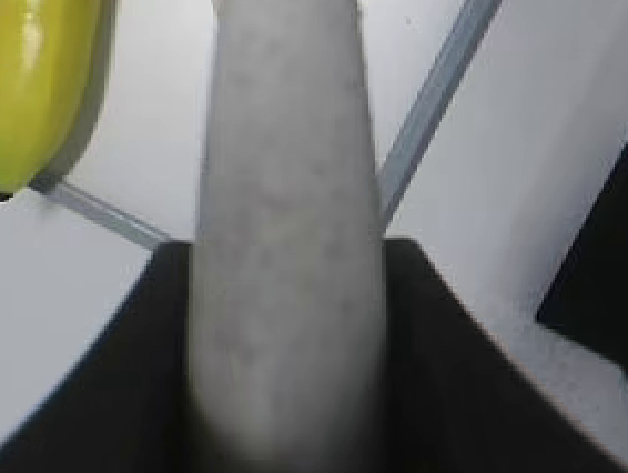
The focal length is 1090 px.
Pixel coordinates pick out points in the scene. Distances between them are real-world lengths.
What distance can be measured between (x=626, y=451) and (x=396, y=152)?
0.405 ft

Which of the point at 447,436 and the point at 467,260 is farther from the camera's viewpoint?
the point at 467,260

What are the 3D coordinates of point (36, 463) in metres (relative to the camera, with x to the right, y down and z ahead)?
(-0.020, 0.016, 0.080)

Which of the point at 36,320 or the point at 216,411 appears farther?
the point at 36,320

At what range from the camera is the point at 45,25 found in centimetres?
33.8

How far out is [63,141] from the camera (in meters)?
0.364

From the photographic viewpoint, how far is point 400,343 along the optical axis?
97 millimetres

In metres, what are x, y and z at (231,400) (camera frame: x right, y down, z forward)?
(-0.007, 0.013, 0.092)

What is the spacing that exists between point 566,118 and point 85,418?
28.6 centimetres

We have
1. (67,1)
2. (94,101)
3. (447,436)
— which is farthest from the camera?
(94,101)

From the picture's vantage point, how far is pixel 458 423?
0.276 feet

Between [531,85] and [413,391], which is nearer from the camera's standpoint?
[413,391]

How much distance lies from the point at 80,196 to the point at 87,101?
0.111 feet

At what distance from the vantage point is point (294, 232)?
0.097 metres

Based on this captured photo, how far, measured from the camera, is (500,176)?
1.171ft

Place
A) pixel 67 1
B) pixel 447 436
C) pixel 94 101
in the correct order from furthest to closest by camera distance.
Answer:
pixel 94 101 > pixel 67 1 > pixel 447 436

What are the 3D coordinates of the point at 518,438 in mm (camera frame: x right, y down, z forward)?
(15, 15, 83)

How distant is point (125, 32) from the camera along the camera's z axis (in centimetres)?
36.3

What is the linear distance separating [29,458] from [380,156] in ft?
0.923

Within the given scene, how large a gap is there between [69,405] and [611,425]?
12.14 inches

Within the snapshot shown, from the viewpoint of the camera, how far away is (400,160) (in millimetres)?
354

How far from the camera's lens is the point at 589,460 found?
8.0cm

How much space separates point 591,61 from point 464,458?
0.284 meters
